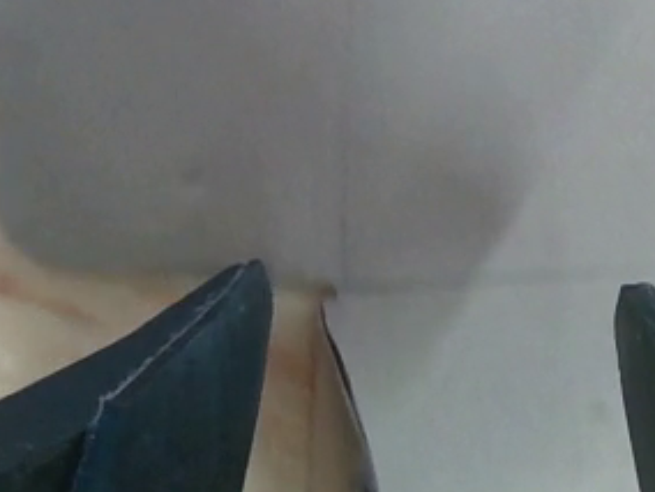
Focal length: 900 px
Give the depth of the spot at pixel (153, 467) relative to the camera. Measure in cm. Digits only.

9.9

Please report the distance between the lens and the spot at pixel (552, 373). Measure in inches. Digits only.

7.3

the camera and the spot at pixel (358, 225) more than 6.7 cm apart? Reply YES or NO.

YES

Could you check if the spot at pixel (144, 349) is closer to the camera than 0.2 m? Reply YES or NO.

YES

